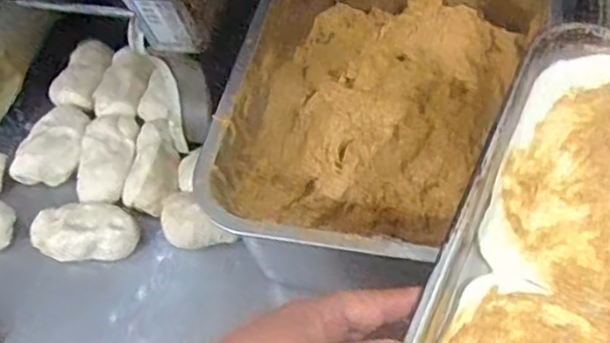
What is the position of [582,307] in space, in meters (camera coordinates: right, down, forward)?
(0.154, 0.076, 0.352)

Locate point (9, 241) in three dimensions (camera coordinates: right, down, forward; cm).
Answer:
(-28.3, 6.6, 65.0)

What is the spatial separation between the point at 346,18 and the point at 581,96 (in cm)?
32.4

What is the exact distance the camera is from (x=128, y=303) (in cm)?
67.0

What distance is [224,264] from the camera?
24.44 inches

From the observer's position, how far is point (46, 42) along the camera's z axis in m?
0.777

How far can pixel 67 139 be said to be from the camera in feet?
2.221

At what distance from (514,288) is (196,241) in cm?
33.5

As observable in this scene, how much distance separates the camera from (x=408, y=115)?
547 mm

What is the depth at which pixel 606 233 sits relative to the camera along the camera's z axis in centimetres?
37.5

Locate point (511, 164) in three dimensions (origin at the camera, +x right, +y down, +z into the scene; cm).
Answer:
(13.4, -0.5, 41.0)

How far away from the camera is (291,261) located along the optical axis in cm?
59.1

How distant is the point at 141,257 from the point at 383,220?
25.7 centimetres

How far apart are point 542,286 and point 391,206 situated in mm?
189

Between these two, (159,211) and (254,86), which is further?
(159,211)

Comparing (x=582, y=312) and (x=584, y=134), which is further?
(x=584, y=134)

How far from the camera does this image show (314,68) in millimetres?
638

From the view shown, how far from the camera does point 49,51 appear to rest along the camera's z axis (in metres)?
0.785

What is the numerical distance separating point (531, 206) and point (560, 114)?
0.078 metres

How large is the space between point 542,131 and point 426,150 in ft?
0.424

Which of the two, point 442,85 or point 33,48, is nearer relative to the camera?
point 442,85

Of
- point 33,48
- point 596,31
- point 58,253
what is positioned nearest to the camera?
point 596,31

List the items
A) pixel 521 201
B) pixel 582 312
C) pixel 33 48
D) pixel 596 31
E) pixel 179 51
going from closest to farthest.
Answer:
pixel 582 312 < pixel 521 201 < pixel 596 31 < pixel 179 51 < pixel 33 48
